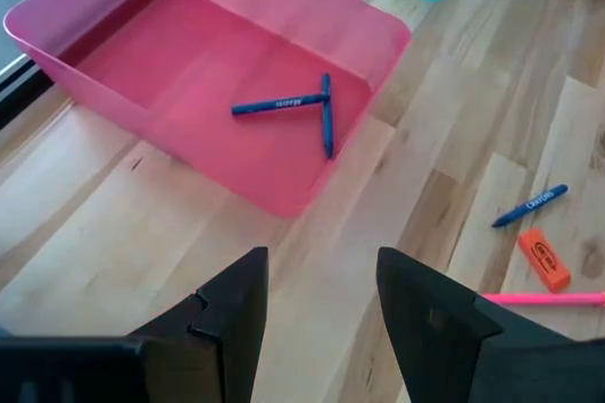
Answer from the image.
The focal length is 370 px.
Operator: Is the gap between the fingertips and the pink pencil at (603, 299) smaller than 40 cm?
Options: Yes | No
Robot: Yes
Operator: Is the blue crayon at (289, 102) less than 60 cm away from the gripper tips or not?
Options: No | Yes
Robot: Yes
Operator: Say the depth of the orange eraser at (537, 249).
Options: 30.3 cm | 55.2 cm | 16.6 cm
Robot: 30.3 cm
Operator: Distance from the jaw tips to the blue pen at (547, 196) along the approach axis?
Options: 39.2 cm | 11.2 cm | 73.2 cm | 21.0 cm
Robot: 21.0 cm
Operator: How far is the blue pen at (547, 196) displaced sideways from the gripper fingers?
Options: right by 21.2 cm | left by 21.2 cm
Robot: right by 21.2 cm
Operator: How far left or right of the fingertips is the orange eraser at (537, 249)?
Options: left by 19.0 cm | right by 19.0 cm
Robot: right by 19.0 cm
